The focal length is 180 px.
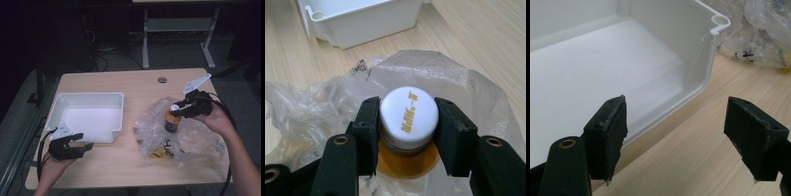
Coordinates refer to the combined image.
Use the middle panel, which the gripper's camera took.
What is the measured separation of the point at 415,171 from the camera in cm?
9.2

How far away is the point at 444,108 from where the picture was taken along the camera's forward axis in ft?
0.28

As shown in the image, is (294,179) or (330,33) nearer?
(294,179)

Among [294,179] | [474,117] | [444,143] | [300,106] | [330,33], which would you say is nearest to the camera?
[294,179]

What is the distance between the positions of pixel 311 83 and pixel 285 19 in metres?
0.17

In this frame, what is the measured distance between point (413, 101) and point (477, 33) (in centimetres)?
33.2

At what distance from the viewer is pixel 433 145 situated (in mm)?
93

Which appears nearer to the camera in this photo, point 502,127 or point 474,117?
point 474,117

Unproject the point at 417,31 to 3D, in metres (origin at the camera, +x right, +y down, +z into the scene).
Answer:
(0.042, -0.126, 0.338)

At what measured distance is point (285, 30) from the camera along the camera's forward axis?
0.33 meters

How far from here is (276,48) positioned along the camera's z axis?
31.0cm

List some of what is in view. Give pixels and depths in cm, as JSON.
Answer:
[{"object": "bag", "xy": [317, 101], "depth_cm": 20.4}, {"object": "white cap", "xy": [409, 117], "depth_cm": 7.0}]

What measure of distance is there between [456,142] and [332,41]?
0.919 ft

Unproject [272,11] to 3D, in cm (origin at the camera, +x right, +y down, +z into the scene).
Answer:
(-25.2, -17.6, 35.0)

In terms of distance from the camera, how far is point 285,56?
30.3 centimetres

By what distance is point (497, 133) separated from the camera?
0.566 feet

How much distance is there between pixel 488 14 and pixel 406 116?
388mm

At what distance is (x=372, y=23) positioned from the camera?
0.28m
